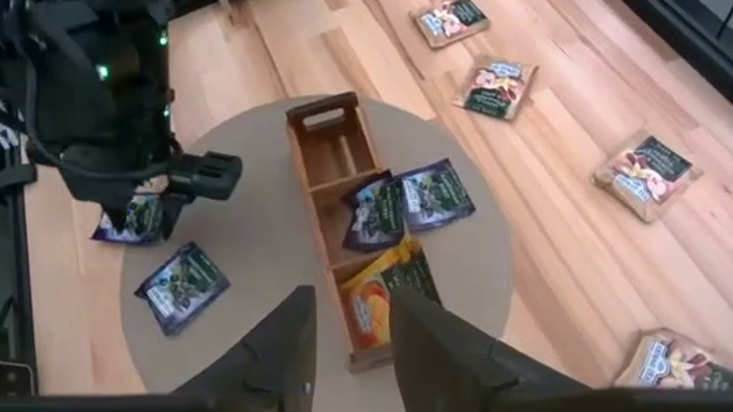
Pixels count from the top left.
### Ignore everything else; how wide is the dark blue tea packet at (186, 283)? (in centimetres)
7.2 centimetres

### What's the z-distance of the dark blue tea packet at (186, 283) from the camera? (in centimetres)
42.9 centimetres

